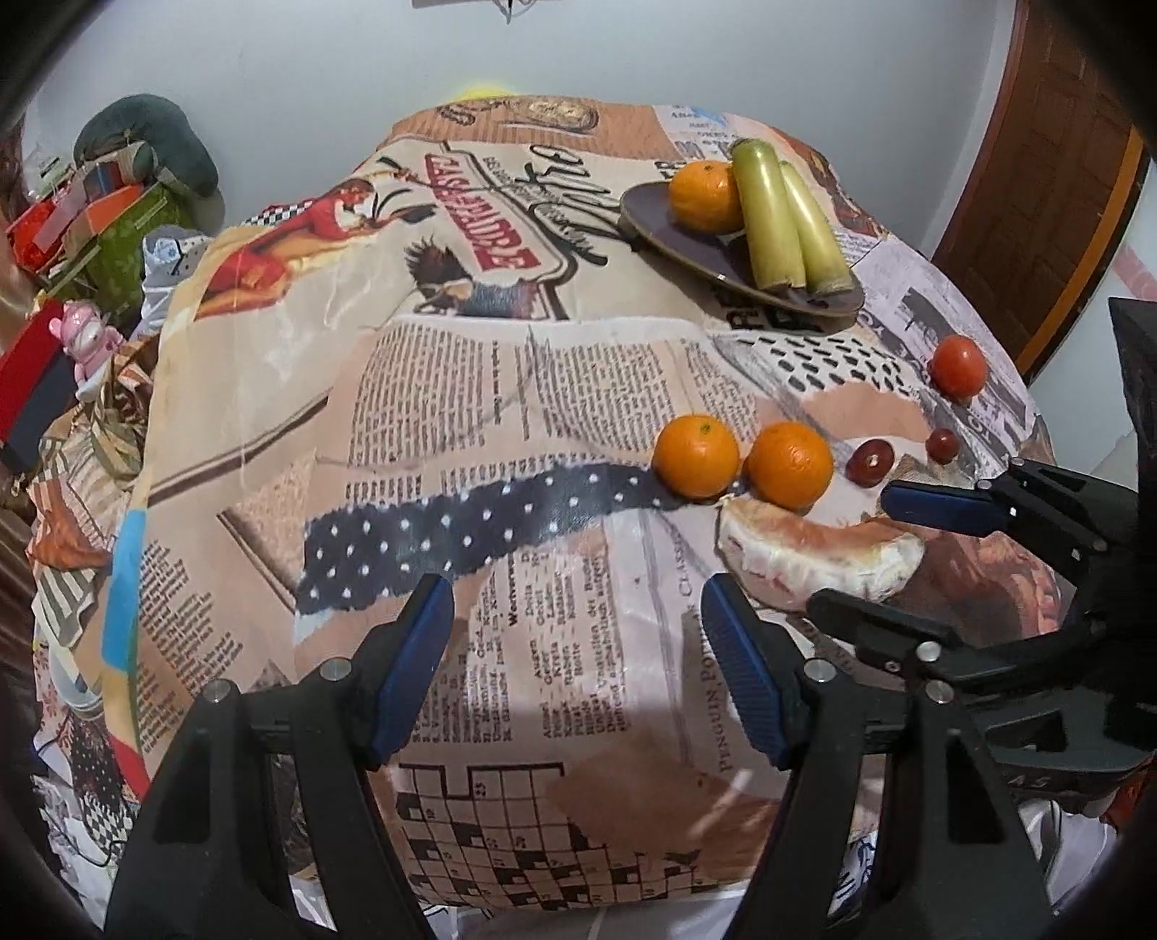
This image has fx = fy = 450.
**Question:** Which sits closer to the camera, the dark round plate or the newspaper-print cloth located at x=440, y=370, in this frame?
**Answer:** newspaper-print cloth

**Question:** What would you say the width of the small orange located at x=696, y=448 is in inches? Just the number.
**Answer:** 1.3

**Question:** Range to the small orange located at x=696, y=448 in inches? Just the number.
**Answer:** 6.4

